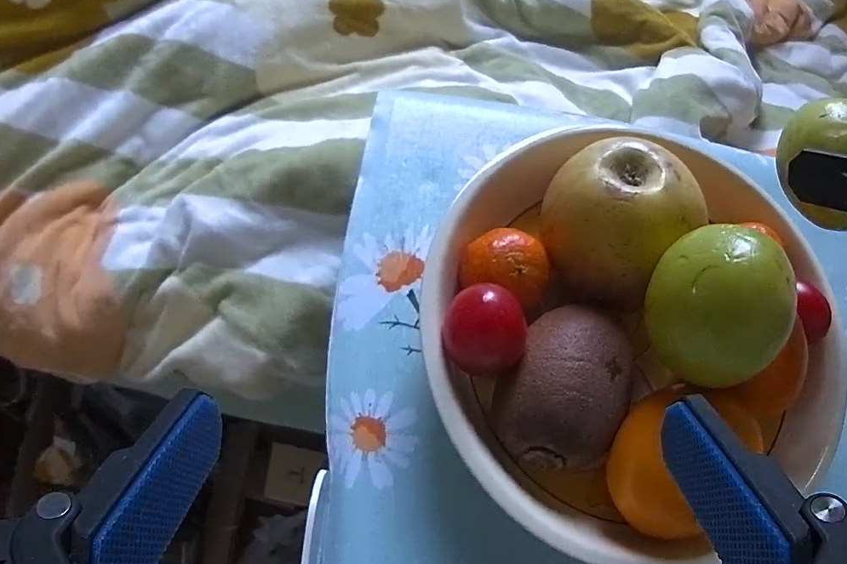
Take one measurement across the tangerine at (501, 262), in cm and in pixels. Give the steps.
Physical size ≈ 3.5 cm
Opposite edges: (463, 249), (550, 280)
Apparent size = √((550 − 463)² + (280 − 249)²) = 92 px
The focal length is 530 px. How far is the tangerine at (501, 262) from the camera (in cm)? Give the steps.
Depth = focal length × physical size ÷ apparent size = 530 × 3.5 ÷ 92 = 20.2 cm
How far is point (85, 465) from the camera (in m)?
0.52
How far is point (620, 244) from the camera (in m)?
0.18
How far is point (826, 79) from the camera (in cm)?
69.5
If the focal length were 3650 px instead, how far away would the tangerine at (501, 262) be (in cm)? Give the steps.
Depth = focal length × physical size ÷ apparent size = 3650 × 3.5 ÷ 92 = 138.9 cm
